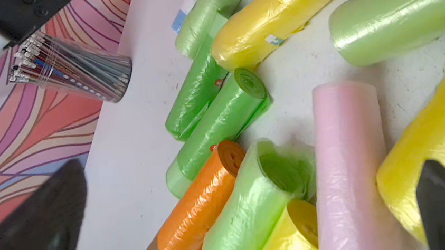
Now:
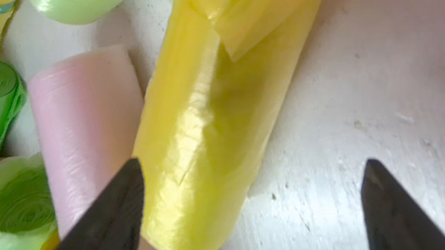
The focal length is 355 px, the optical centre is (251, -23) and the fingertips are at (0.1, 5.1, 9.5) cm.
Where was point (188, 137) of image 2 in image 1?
out of view
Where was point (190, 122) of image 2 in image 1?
out of view
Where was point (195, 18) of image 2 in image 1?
out of view
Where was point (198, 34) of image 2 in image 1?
out of view
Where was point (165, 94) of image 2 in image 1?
[438, 117]
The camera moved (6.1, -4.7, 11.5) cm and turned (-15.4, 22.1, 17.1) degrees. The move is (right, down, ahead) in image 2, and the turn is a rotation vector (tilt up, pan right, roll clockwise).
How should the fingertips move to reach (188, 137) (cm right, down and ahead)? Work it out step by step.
Match in image 1: out of view, so can't triangulate
Depth ≈ 12.6 cm
Right of the camera ≈ -2.2 cm
Down from the camera ≈ 5.3 cm
Offset = (right, down, depth) − fingertips = (-2.2, 5.3, 12.6) − (0.1, 5.1, 9.5) = (-2.3, 0.2, 3.1) cm
Would the fingertips close on that exact spot? no
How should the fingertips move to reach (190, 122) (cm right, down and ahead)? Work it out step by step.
Match in image 1: out of view, so can't triangulate
Depth ≈ 12.4 cm
Right of the camera ≈ -2.1 cm
Down from the camera ≈ 4.7 cm
Offset = (right, down, depth) − fingertips = (-2.1, 4.7, 12.4) − (0.1, 5.1, 9.5) = (-2.2, -0.4, 2.9) cm
Would the fingertips close on that exact spot? no
